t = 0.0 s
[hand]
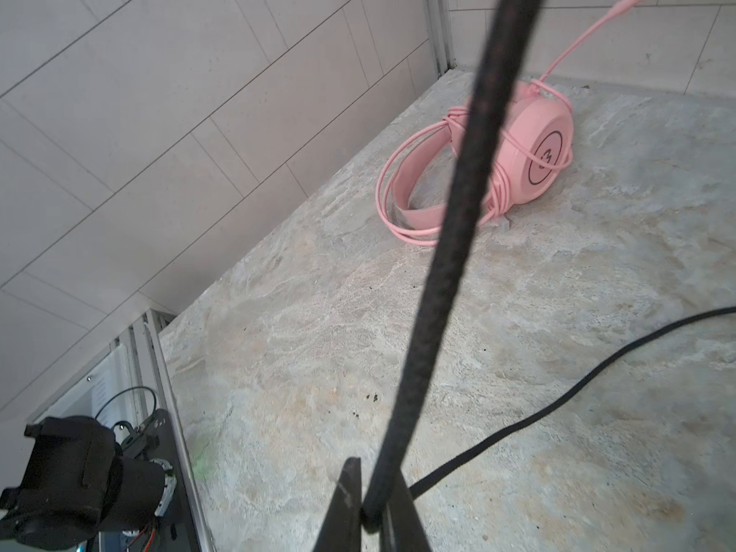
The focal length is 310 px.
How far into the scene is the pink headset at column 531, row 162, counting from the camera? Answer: 330 mm.
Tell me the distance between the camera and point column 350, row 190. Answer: 534 mm.
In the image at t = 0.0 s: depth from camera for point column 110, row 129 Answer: 431 mm.
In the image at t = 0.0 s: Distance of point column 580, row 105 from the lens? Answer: 443 mm.
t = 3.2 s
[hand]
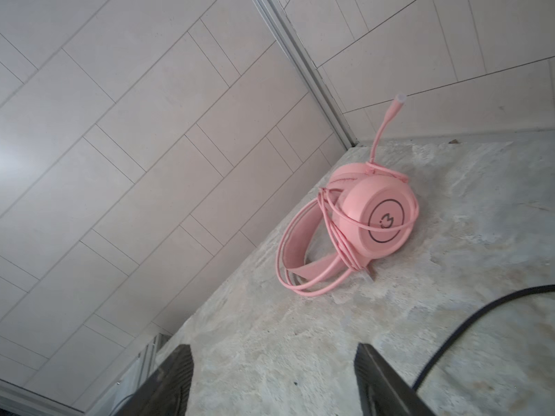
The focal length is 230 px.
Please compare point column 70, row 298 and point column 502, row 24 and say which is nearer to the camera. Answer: Point column 502, row 24.
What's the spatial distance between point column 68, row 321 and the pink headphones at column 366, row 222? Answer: 721 mm.
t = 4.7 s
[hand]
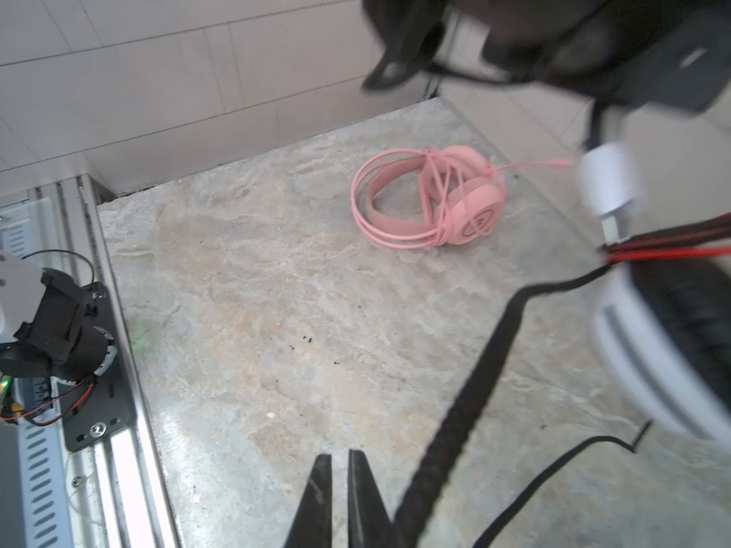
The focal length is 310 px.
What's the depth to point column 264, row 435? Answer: 351 mm.
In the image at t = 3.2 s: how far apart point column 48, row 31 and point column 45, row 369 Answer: 716 mm.
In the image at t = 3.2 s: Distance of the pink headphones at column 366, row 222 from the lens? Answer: 277 mm.
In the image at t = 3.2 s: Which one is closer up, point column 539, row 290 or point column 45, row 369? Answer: Point column 539, row 290.
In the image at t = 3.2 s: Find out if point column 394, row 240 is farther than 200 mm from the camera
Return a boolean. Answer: True
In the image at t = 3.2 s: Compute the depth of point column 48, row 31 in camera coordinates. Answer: 459 mm.
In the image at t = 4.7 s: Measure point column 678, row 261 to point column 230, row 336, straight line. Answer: 420 mm.
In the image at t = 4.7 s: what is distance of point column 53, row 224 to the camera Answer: 437 mm.
